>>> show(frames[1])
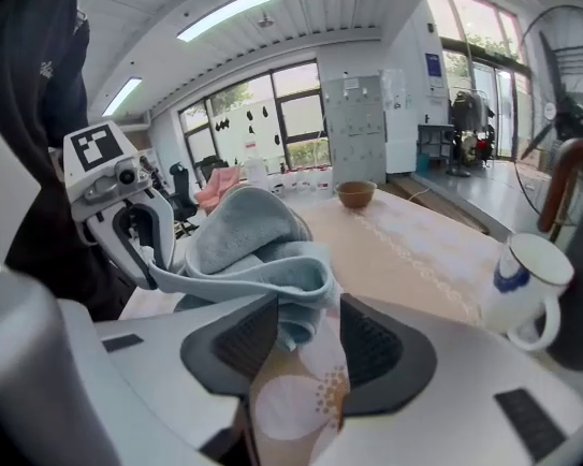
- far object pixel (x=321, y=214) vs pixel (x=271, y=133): Pixel (x=271, y=133)
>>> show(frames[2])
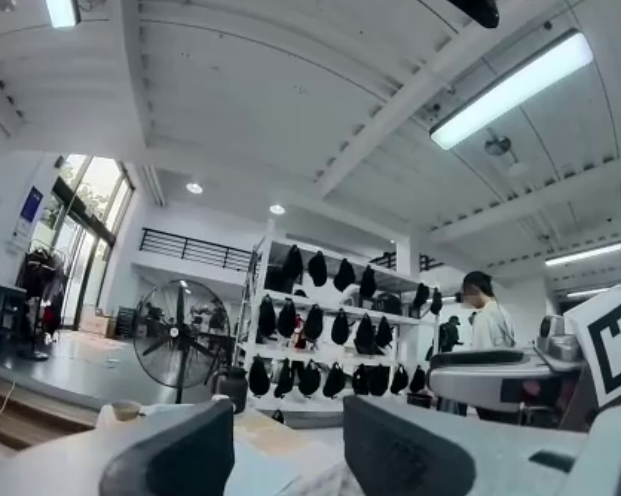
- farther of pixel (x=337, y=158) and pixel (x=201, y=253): Pixel (x=201, y=253)
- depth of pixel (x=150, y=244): 6.45 m
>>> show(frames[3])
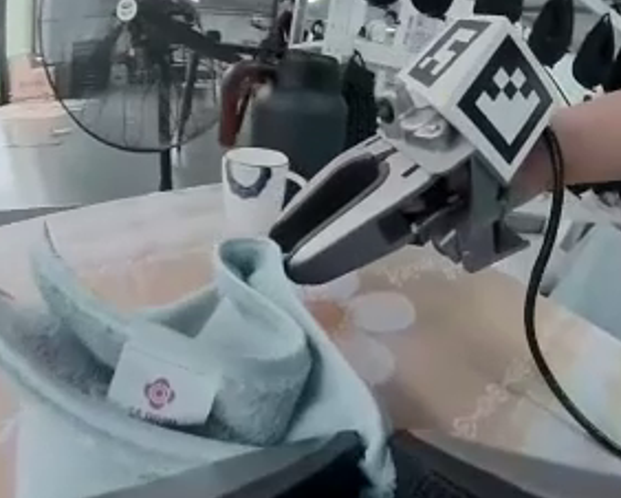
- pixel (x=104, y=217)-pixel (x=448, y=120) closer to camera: Pixel (x=448, y=120)
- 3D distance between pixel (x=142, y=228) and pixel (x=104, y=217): 0.07 m
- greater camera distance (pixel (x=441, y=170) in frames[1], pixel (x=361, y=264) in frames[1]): Pixel (x=441, y=170) in frames[1]
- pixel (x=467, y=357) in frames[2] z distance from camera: 0.18 m
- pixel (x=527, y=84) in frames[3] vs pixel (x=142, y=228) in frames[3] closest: Pixel (x=527, y=84) in frames[3]
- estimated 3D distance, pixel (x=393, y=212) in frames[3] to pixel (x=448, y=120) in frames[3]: 0.06 m
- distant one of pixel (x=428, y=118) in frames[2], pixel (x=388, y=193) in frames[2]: Pixel (x=388, y=193) in frames[2]
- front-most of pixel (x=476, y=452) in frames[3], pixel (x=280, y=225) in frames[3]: Pixel (x=476, y=452) in frames[3]
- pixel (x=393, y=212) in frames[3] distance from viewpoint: 0.19 m
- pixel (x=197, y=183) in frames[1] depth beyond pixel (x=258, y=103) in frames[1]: 0.68 m
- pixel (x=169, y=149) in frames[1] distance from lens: 3.43 m
